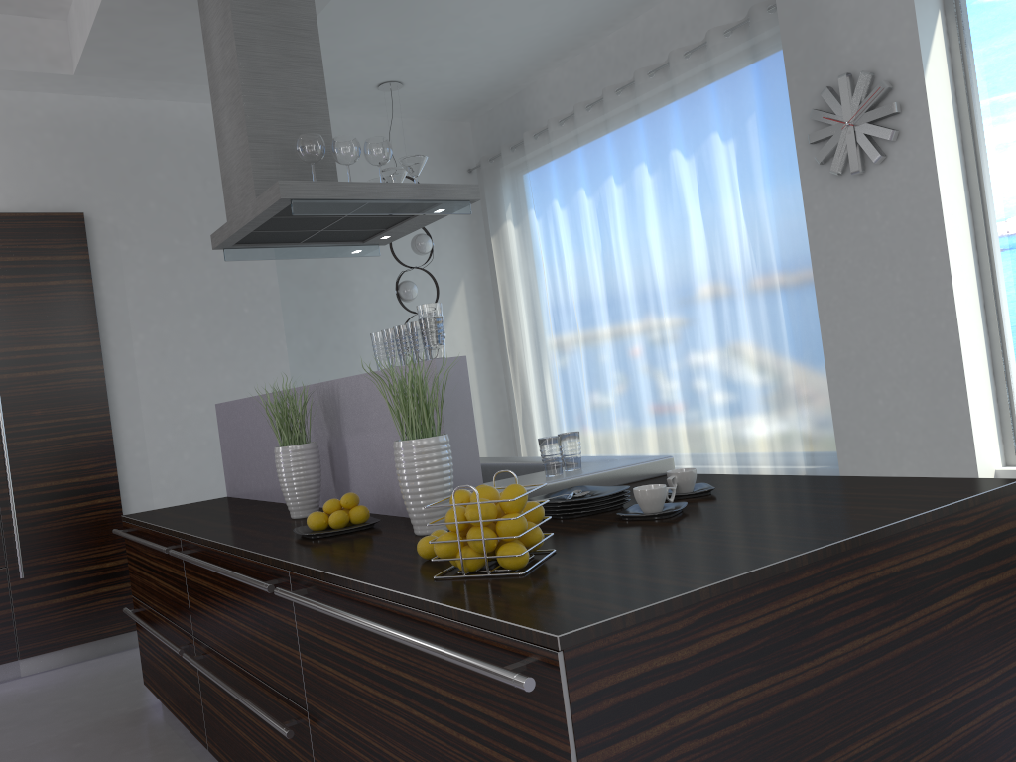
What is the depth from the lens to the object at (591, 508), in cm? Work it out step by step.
Opposite edges: (545, 509), (627, 502)
Real size parallel to the image plane ≈ 21.5 cm
Size in the image = sqrt((627 - 545)^2 + (509 - 502)^2) = 82 px
Focal length ≈ 880 px
Distance from the camera = focal length * real size / size in the image = 880 * 21.5 / 82 = 230.7 cm
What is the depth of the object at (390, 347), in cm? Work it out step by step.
Opposite edges: (389, 328), (394, 364)
Real size parallel to the image plane ≈ 11.0 cm
Size in the image = sqrt((394 - 389)^2 + (364 - 328)^2) = 36 px
Distance from the camera = focal length * real size / size in the image = 880 * 11.0 / 36 = 268.9 cm
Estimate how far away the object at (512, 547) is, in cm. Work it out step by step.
Opposite edges: (496, 553), (527, 548)
Real size parallel to the image plane ≈ 6.0 cm
Size in the image = sqrt((527 - 496)^2 + (553 - 548)^2) = 31 px
Distance from the camera = focal length * real size / size in the image = 880 * 6.0 / 31 = 170.3 cm
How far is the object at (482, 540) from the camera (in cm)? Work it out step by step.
Opposite edges: (466, 540), (498, 540)
Real size parallel to the image plane ≈ 6.1 cm
Size in the image = 498 - 466 = 32 px
Distance from the camera = focal length * real size / size in the image = 880 * 6.1 / 32 = 167.8 cm
